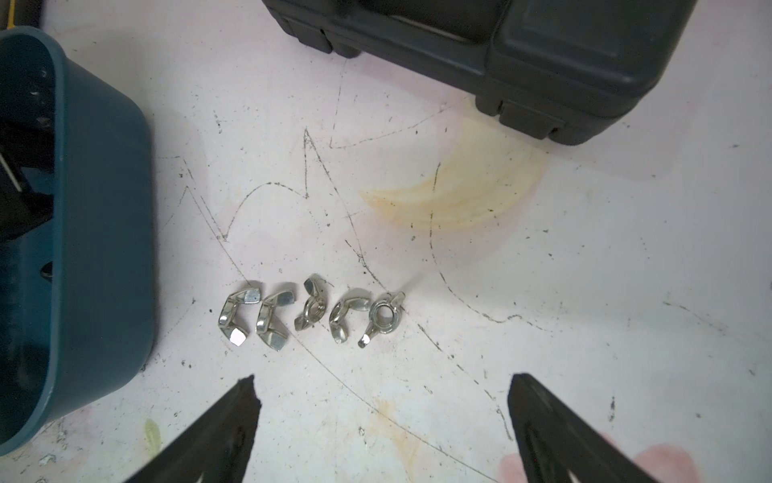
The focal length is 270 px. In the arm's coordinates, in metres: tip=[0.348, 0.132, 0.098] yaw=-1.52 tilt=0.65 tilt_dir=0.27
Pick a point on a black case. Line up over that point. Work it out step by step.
Black case: at (559, 64)
Where the gripper would land: (404, 342)
Offset right in the picture ≈ 0.075 m
Offset up in the picture ≈ 0.123 m
Picture right, in the arm's axes = (cos(yaw), sin(yaw)) = (cos(-1.52), sin(-1.52)) = (0.051, -0.999)
Picture up, in the arm's axes = (-sin(yaw), cos(yaw)) = (0.999, 0.051)
Move = offset right · picture right + offset up · picture up = 0.075 · (0.051, -0.999) + 0.123 · (0.999, 0.051) = (0.127, -0.069) m
New position = tip + move = (0.348, 0.132) + (0.127, -0.069) = (0.475, 0.063) m
Distance to move = √(0.127² + (-0.069)²) = 0.145 m
Already lined up (within 0.02 m)? 0.145 ≥ 0.02, so no
